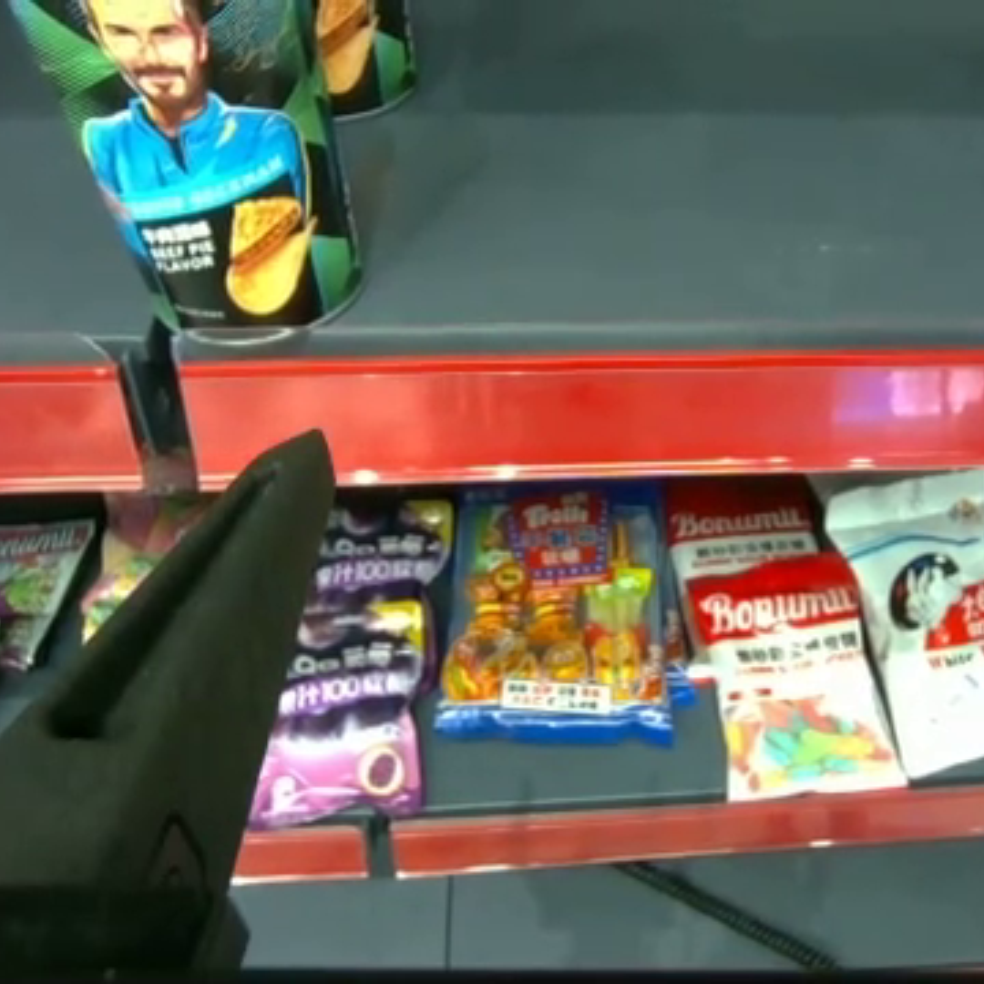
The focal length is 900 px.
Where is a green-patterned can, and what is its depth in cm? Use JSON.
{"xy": [184, 77], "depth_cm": 21.1}
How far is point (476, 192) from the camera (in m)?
0.326
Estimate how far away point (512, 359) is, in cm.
27.1
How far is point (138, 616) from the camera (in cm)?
9.0
